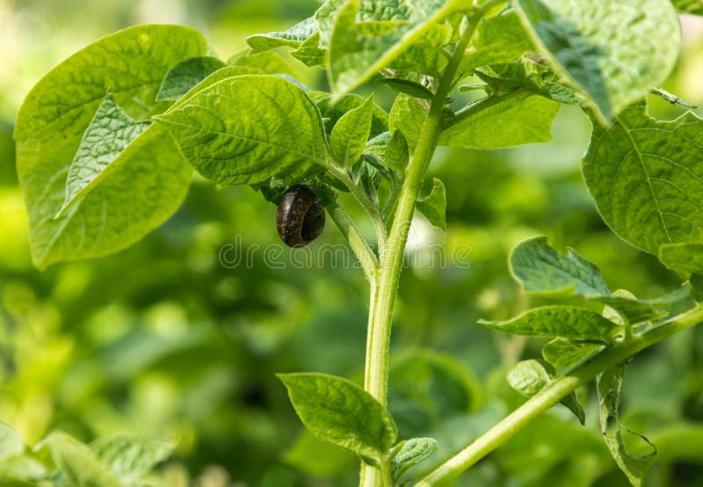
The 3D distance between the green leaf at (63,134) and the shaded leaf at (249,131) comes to 86mm.
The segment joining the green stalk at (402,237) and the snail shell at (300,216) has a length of 46mm.
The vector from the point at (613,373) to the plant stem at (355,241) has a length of 83mm.
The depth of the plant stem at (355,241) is 389mm.
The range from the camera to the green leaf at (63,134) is 430mm.
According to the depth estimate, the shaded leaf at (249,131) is 372mm from the camera.
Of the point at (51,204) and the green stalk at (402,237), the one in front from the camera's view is the green stalk at (402,237).
